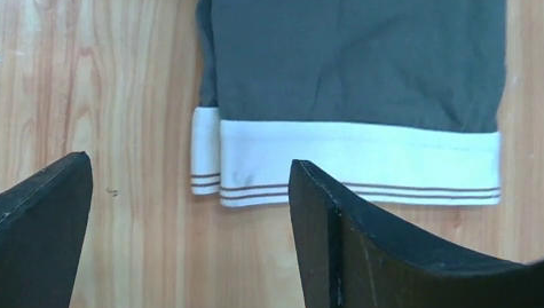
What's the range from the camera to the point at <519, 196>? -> 28.1 cm
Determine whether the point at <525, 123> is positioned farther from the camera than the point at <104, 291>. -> yes
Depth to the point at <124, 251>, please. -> 20.2 cm
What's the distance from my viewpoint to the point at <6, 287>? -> 8.5 cm
